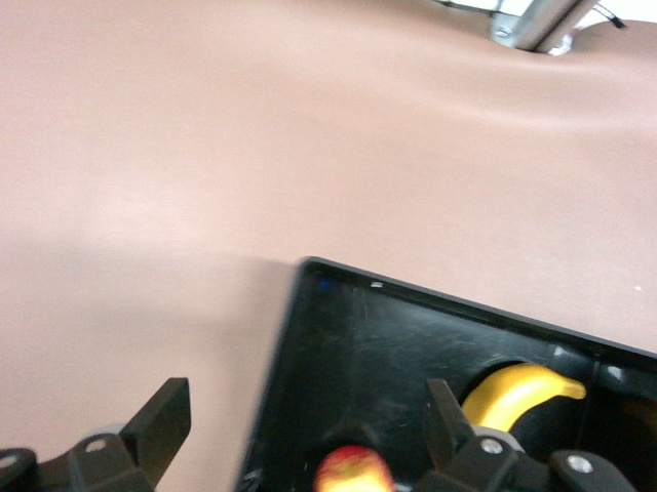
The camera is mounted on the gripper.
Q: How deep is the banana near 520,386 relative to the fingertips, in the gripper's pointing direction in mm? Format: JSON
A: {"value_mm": 197}
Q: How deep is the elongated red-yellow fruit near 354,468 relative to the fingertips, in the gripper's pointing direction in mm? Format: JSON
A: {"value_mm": 164}
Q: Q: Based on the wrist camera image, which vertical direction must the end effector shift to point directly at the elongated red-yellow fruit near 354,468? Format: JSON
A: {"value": "down"}
